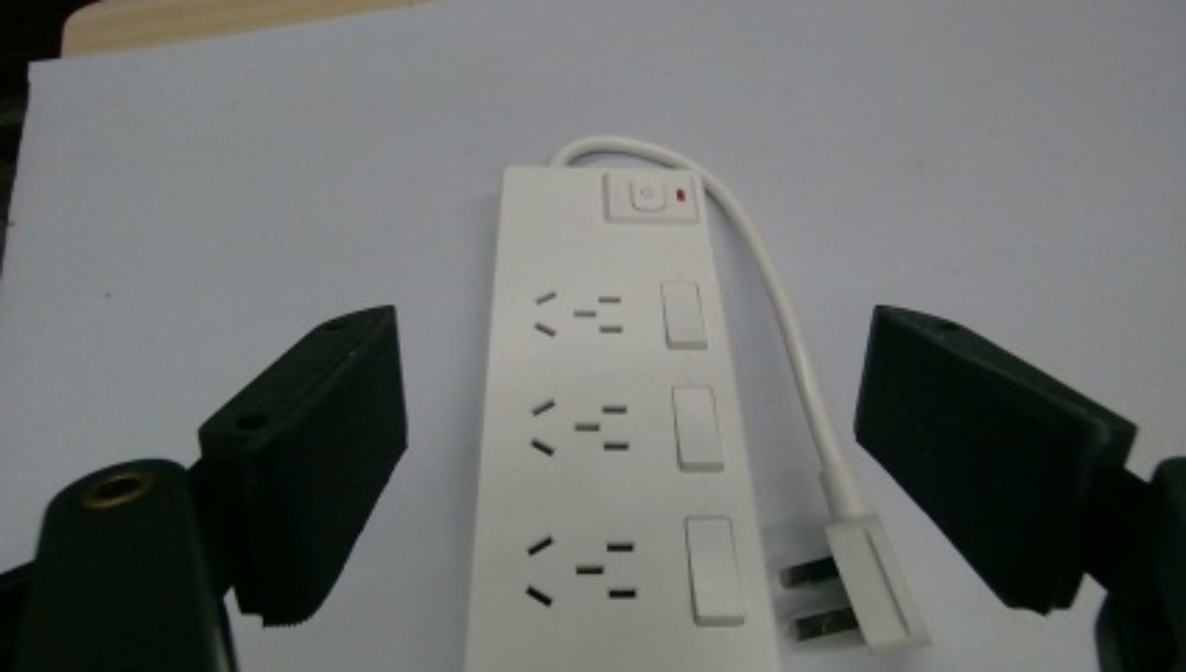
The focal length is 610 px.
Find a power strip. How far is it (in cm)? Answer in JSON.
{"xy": [619, 586], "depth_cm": 17.2}
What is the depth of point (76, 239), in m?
0.262
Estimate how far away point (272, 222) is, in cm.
27.1
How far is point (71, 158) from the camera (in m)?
0.287
